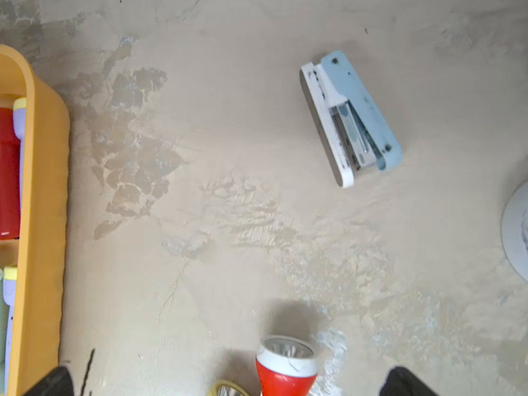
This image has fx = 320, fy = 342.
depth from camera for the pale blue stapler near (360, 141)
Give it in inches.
10.3 inches
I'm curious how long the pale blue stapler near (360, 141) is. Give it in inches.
3.7 inches
